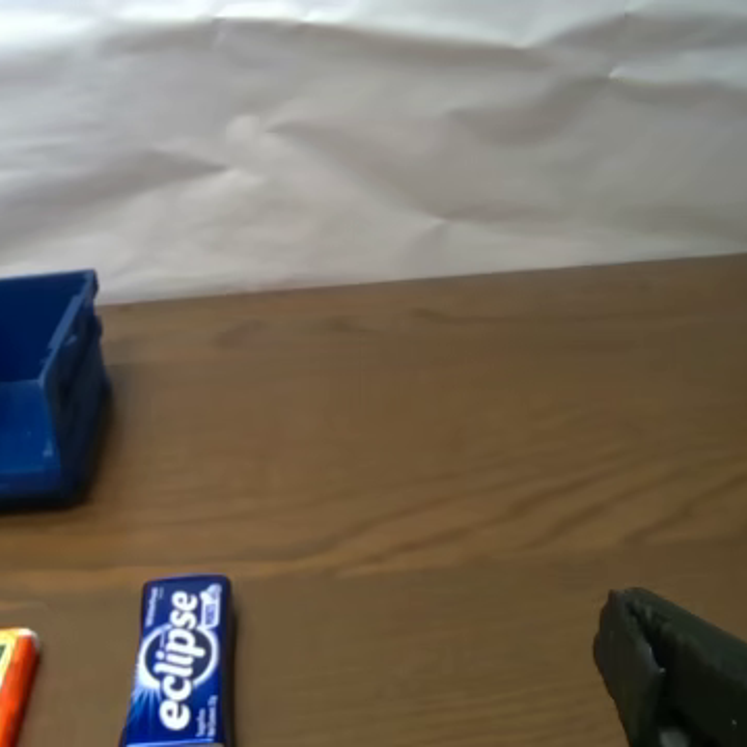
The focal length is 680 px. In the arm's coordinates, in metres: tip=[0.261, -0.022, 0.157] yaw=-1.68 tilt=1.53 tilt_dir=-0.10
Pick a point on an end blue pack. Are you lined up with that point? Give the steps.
End blue pack: at (179, 665)
Spot straight below the gripper: below the image
Error right in the image ≈ -0.051 m
Error up in the image ≈ 0.091 m
Image right, in the arm's axes = (cos(yaw), sin(yaw)) = (cos(-1.68), sin(-1.68)) = (-0.109, -0.994)
Image up, in the arm's axes = (-sin(yaw), cos(yaw)) = (0.994, -0.109)
Move = error right × image right + error up × image up = -0.051 × (-0.109, -0.994) + 0.091 × (0.994, -0.109) = (0.096, 0.041) m
Target = tip + move = (0.261, -0.022) + (0.096, 0.041) = (0.357, 0.019) m
Distance to move = √(0.096² + 0.041²) = 0.104 m
Lined up (within 0.02 m)? 0.104 ≥ 0.02, so no
